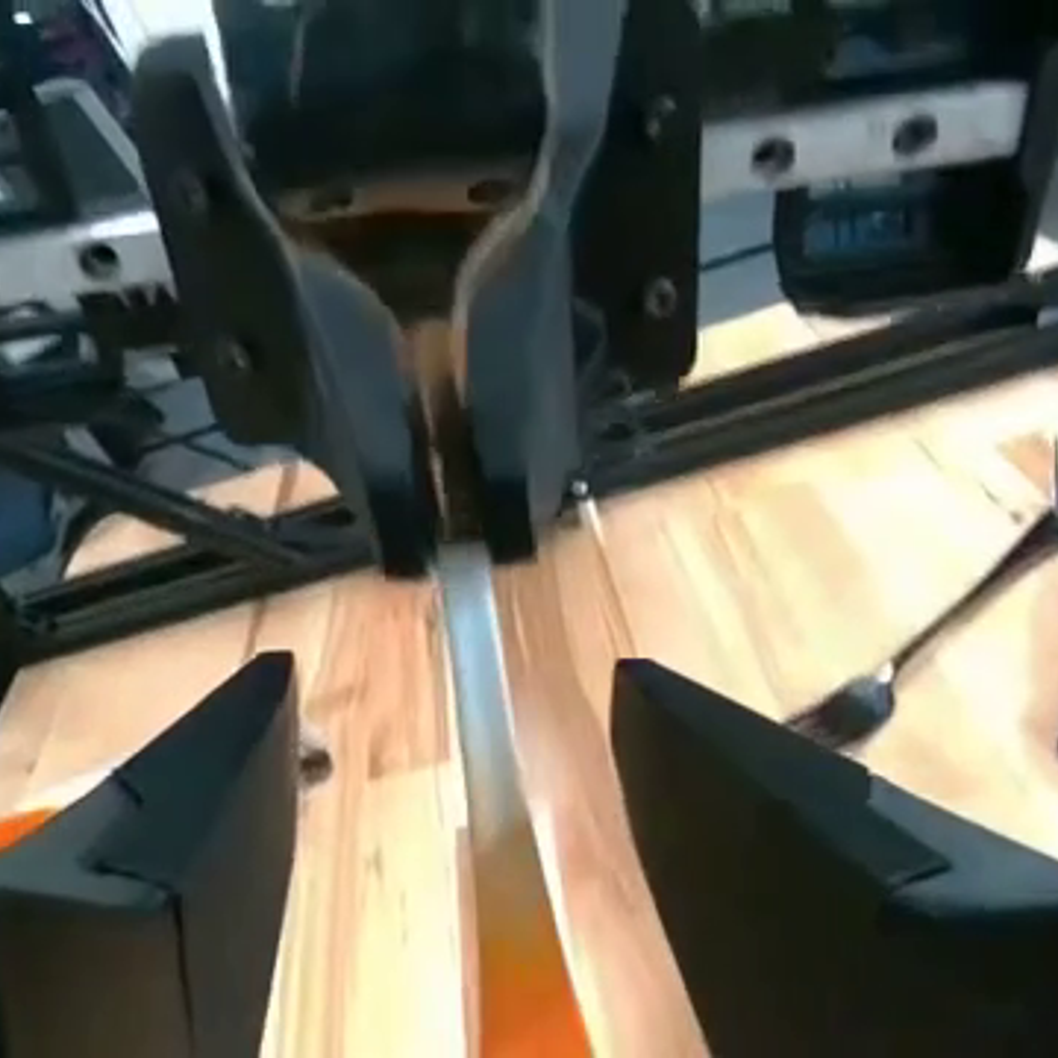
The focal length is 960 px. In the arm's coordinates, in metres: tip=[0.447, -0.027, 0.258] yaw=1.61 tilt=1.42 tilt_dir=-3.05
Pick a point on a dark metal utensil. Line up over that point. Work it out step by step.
Dark metal utensil: pixel (847, 718)
Where the gripper would land: (483, 689)
Gap right in the image ≈ 0.107 m
Gap up in the image ≈ 0.223 m (as if seen from straight overhead; perspective puts the point's pixel below the landing spot)
Image right, in the arm's axes = (cos(yaw), sin(yaw)) = (cos(1.61), sin(1.61)) = (-0.039, 0.999)
Image up, in the arm's axes = (-sin(yaw), cos(yaw)) = (-0.999, -0.039)
Move = gap right * image right + gap up * image up = 0.107 * (-0.039, 0.999) + 0.223 * (-0.999, -0.039) = (-0.227, 0.098) m
Goal = tip + move = (0.447, -0.027) + (-0.227, 0.098) = (0.220, 0.071) m
Length of the move = sqrt((-0.227)^2 + 0.098^2) = 0.247 m
Lined up already (within 0.02 m)? 0.247 >= 0.02, so no
